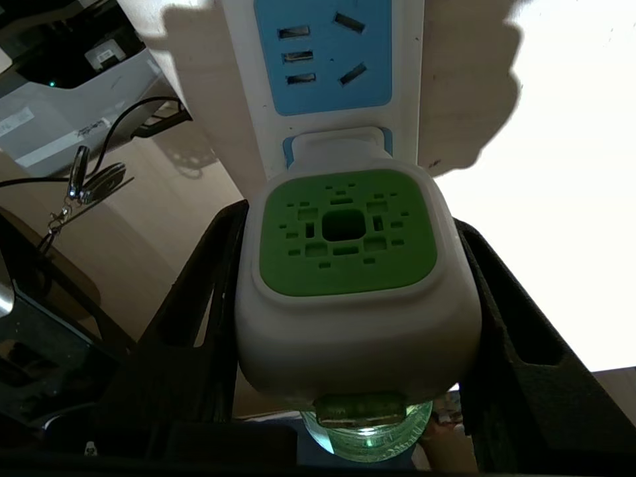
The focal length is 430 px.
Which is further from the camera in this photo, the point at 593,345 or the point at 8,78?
the point at 8,78

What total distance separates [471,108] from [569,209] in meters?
0.065

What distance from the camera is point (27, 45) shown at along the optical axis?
0.689m

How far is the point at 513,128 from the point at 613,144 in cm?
3.7

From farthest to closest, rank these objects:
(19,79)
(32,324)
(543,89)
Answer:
(19,79), (32,324), (543,89)

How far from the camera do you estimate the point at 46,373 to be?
0.354 metres

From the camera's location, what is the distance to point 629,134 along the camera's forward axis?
0.504 ft

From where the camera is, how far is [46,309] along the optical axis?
0.311 metres

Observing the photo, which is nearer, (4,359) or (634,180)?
(634,180)

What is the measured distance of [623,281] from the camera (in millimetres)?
207

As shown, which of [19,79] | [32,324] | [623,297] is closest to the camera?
[623,297]

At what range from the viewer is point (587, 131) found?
153 mm

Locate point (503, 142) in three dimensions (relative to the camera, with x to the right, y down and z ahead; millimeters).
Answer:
(68, -36, 158)

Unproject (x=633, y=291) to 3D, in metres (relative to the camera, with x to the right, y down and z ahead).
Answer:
(0.156, 0.026, 0.213)

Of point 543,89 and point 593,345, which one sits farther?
point 593,345

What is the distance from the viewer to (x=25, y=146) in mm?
735

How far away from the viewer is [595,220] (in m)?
0.180

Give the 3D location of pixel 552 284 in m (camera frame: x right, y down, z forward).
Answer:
(0.114, 0.023, 0.210)

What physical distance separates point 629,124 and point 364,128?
95mm

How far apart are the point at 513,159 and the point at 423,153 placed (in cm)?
3.4

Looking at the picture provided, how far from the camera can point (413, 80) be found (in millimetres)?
134

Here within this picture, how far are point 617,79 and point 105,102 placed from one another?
69.8 cm

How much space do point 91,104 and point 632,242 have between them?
0.723 m
